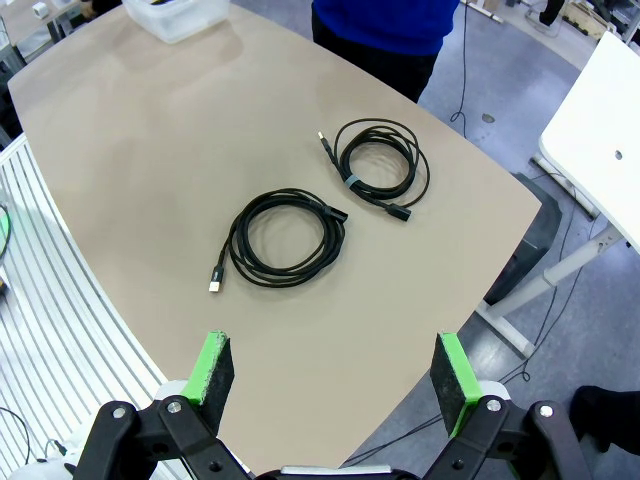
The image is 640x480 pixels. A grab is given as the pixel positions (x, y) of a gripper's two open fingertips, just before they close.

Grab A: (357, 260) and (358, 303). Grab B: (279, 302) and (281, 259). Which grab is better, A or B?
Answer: B

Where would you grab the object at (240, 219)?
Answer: [[282, 262], [282, 297]]

